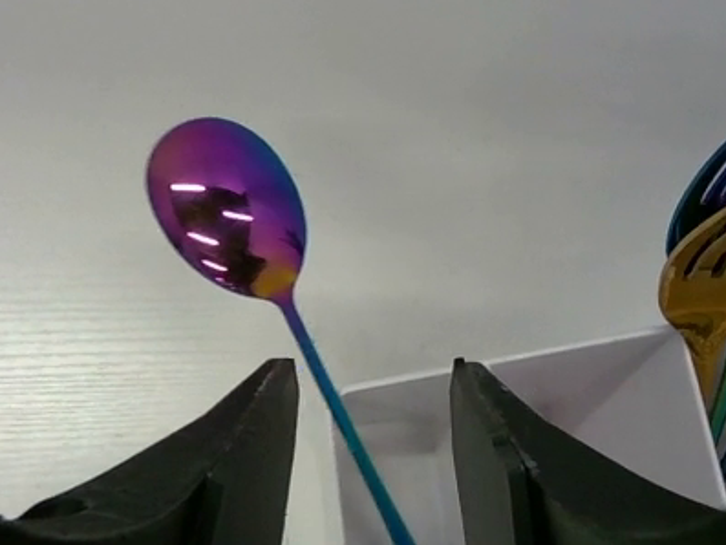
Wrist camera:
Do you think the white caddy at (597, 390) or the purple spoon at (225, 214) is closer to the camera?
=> the purple spoon
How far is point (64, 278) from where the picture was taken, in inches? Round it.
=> about 12 in
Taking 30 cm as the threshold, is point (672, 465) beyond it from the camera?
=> no
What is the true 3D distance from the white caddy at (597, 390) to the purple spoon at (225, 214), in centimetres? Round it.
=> about 13 cm
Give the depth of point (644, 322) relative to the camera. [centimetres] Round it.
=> about 32 cm
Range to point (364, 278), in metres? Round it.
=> about 0.31 m
